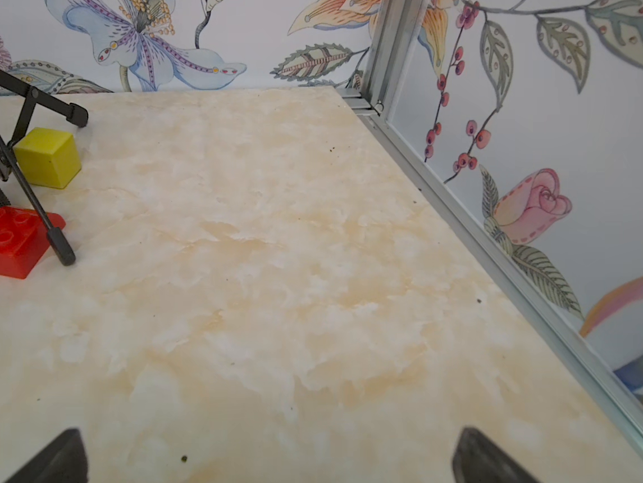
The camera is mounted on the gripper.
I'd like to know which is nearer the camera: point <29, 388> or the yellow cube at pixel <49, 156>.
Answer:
point <29, 388>
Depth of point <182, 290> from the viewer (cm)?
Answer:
approx. 21.9 centimetres
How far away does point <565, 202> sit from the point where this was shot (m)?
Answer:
approx. 0.324 metres
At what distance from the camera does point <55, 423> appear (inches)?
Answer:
approx. 6.1 inches
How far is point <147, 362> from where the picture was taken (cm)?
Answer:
approx. 18.4 centimetres
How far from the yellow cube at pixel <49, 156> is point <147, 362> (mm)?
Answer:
approx. 163 millimetres
